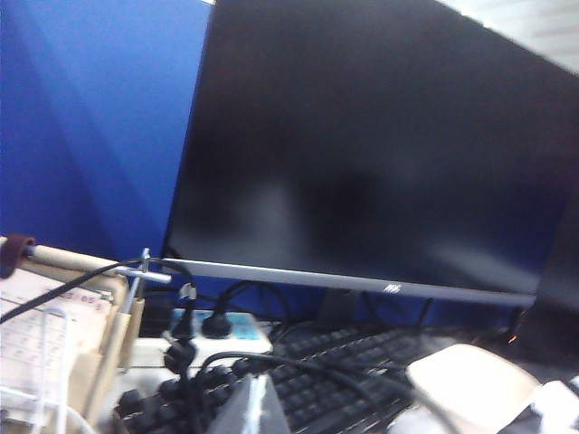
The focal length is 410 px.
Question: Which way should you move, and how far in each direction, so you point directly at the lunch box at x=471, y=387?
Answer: 193 mm right; 291 mm down

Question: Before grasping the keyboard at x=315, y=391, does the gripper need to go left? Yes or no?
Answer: No

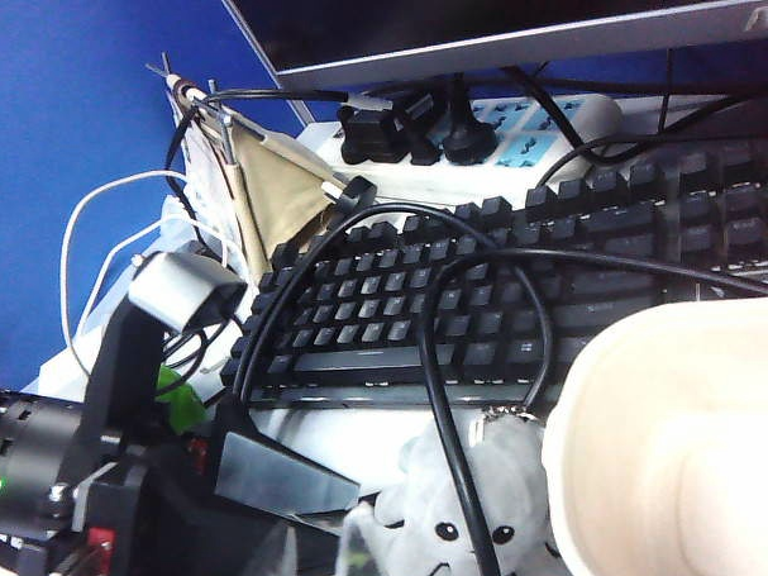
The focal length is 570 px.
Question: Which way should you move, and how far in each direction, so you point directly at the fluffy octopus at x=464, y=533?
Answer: 43 mm right; 106 mm down

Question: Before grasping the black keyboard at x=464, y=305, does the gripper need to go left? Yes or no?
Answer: No

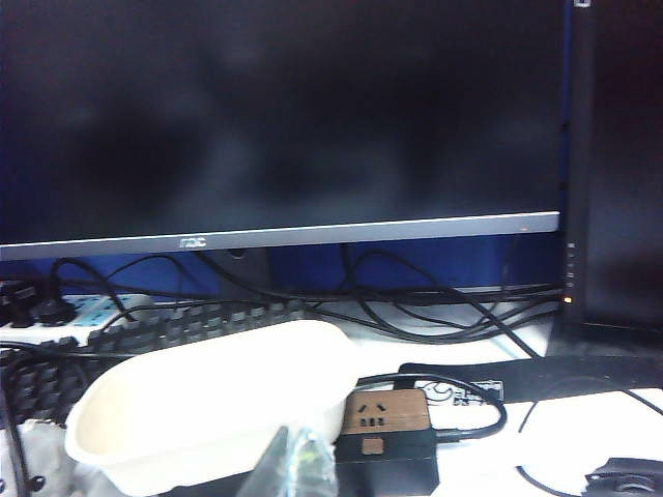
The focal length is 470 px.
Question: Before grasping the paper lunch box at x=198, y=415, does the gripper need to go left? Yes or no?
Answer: Yes

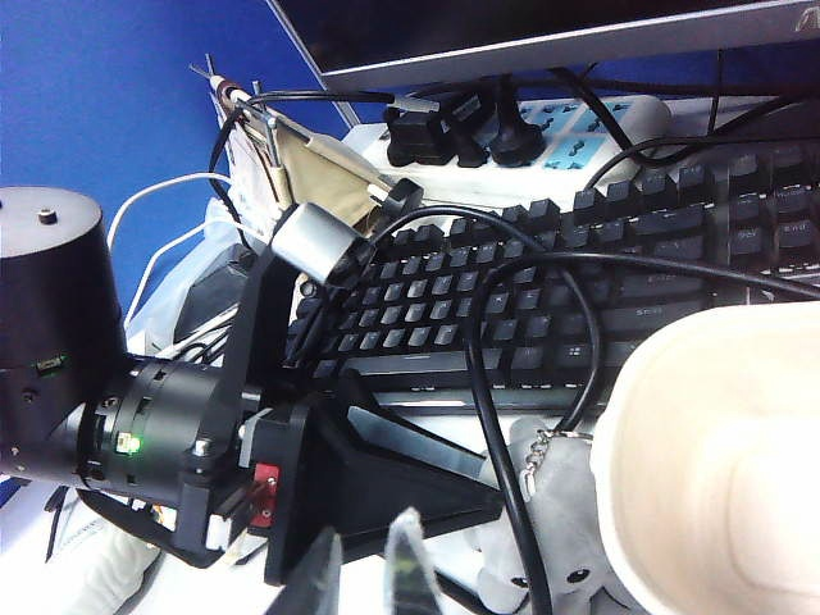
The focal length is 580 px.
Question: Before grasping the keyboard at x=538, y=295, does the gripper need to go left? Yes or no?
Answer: No

